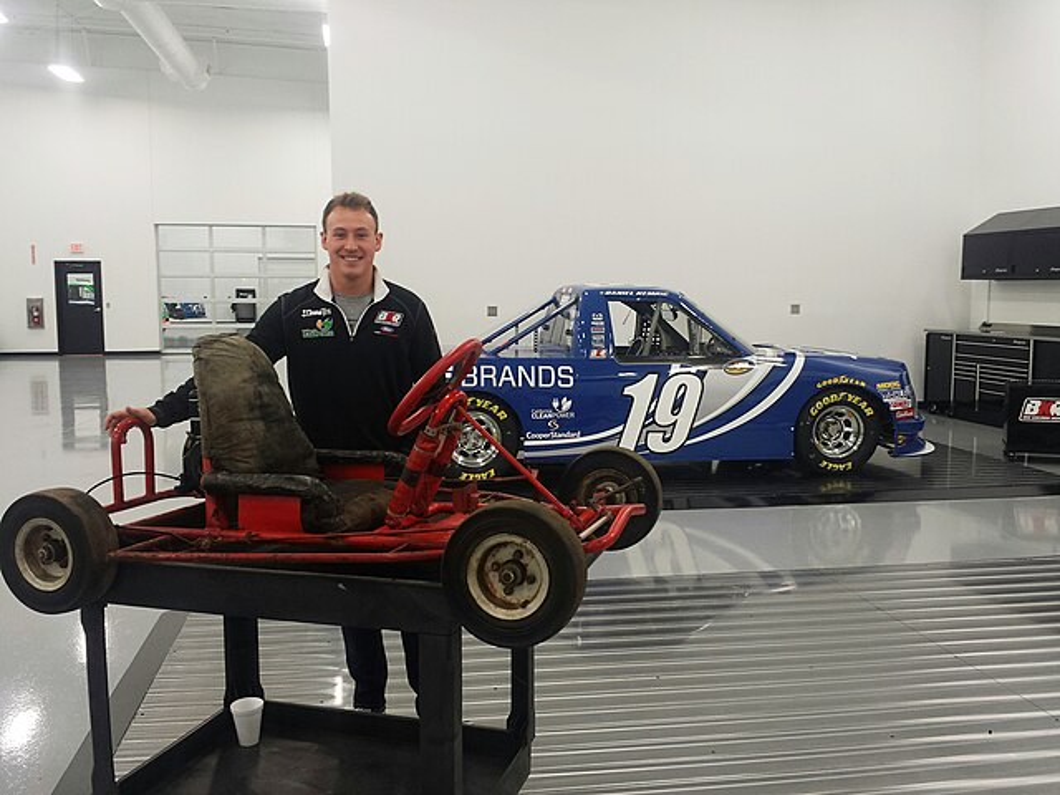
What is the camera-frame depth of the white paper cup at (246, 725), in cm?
234.6
